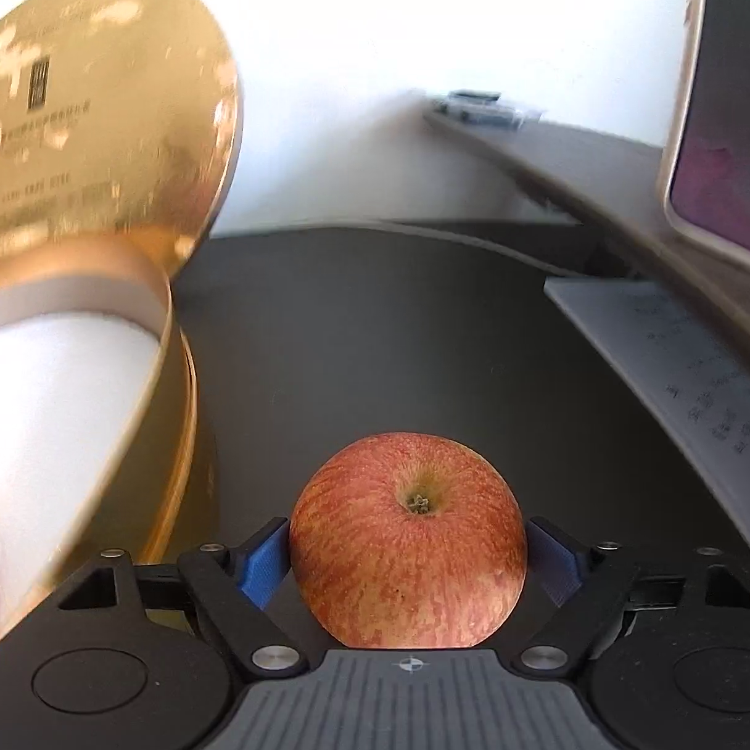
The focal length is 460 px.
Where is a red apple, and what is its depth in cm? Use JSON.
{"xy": [408, 541], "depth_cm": 10.5}
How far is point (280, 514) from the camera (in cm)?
19.8
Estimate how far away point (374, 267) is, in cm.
38.1
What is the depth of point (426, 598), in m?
0.099
